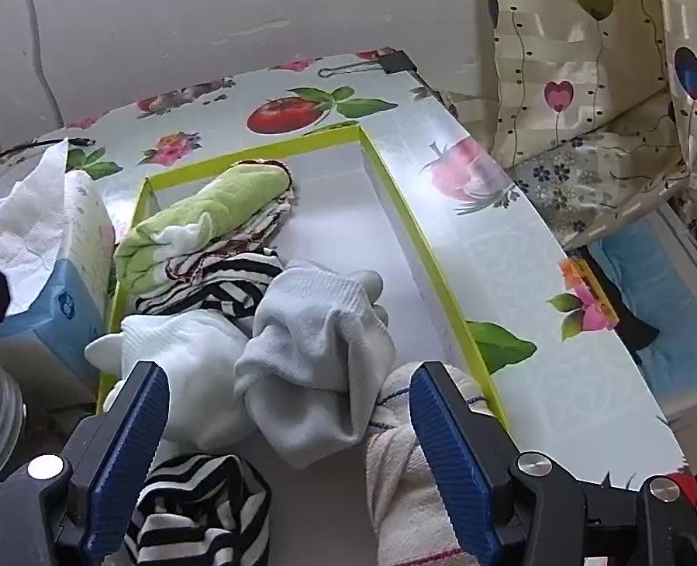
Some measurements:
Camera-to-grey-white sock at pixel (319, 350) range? 0.159 m
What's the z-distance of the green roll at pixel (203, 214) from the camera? 0.207 m
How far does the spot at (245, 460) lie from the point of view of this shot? 0.174 m
